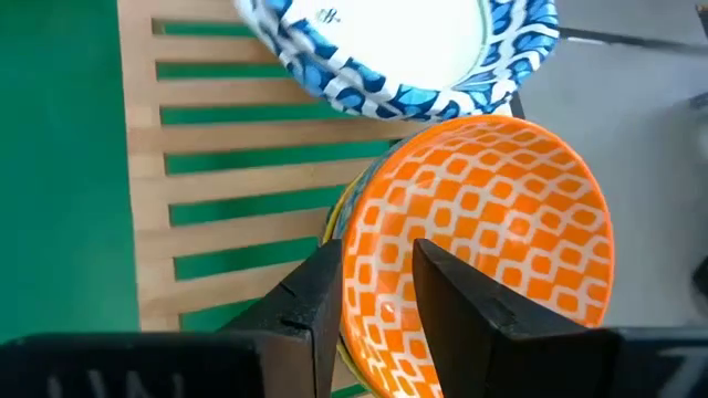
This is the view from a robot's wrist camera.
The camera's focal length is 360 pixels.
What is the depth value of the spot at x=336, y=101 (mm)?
175 mm from the camera.
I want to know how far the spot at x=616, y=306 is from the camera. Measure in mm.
1573 mm, roughly.
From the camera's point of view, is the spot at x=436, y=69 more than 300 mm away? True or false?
false
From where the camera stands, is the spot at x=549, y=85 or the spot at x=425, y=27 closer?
It looks like the spot at x=425, y=27 is nearer.
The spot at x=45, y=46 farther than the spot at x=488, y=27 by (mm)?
Roughly 101 mm farther from the camera.
